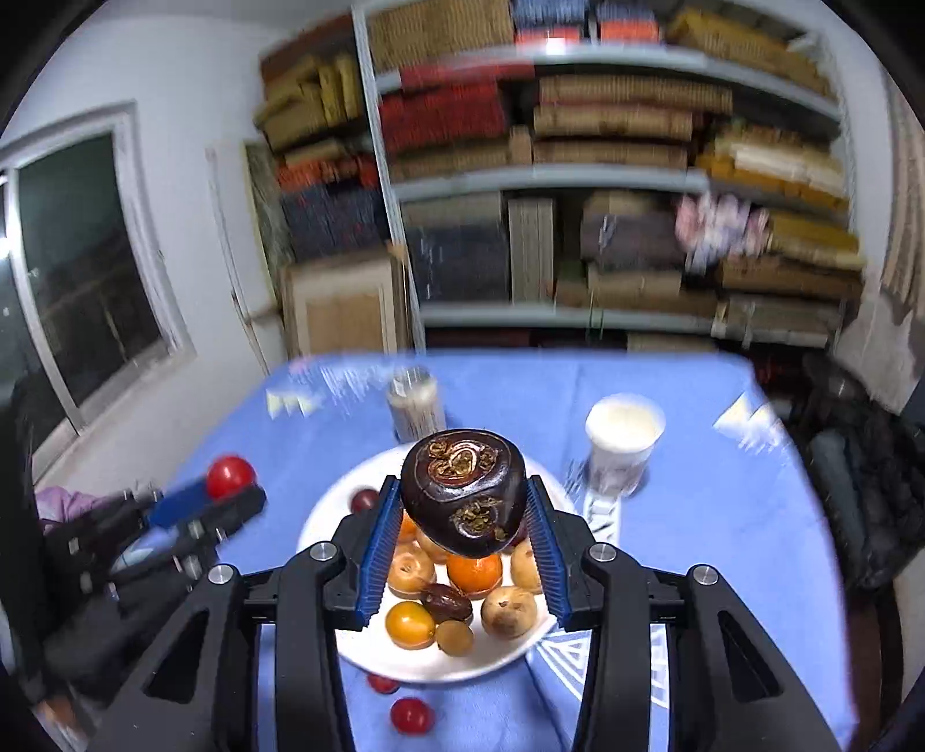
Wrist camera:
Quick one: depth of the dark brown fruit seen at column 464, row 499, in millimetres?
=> It's about 106 mm away.
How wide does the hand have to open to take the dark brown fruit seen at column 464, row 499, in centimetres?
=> Just about 4.1 cm.
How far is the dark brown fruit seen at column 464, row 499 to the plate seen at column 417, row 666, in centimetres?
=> About 20.2 cm apart.
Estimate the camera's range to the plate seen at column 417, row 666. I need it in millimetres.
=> Maybe 208 mm.
